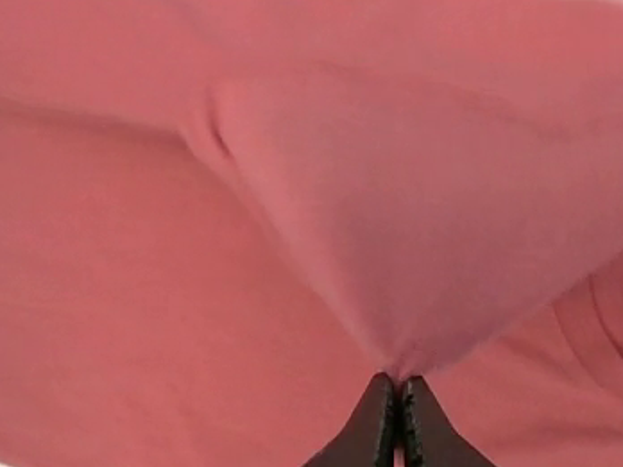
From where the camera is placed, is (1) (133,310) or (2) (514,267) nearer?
(2) (514,267)

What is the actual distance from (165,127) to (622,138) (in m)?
0.23

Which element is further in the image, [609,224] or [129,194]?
[129,194]

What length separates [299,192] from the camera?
34.0cm

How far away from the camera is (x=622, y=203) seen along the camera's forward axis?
31.1 centimetres

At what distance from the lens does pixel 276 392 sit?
38.4 centimetres

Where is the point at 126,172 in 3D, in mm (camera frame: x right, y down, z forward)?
(-100, -33, 407)

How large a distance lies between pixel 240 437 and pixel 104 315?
0.342ft

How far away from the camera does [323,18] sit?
1.213 feet

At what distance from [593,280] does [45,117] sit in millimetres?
312

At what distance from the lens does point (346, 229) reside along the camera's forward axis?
32.0 cm

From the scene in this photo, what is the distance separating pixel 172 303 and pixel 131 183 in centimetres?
7.0

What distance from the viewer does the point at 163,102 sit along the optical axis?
1.290ft

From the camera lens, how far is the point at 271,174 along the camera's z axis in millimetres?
353

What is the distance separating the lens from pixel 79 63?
0.41m

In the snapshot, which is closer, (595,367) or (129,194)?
(595,367)

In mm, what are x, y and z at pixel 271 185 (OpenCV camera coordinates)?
(-19, -23, 352)

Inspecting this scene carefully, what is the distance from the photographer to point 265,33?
37.8 cm

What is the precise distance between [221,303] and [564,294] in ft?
0.60

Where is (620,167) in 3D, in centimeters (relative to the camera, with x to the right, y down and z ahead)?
(14.3, -3.1, 31.5)

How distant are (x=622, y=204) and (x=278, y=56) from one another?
188 millimetres

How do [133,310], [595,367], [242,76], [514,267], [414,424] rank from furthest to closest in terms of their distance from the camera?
[133,310] → [242,76] → [595,367] → [514,267] → [414,424]

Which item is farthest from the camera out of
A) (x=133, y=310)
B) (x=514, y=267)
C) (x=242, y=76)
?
(x=133, y=310)
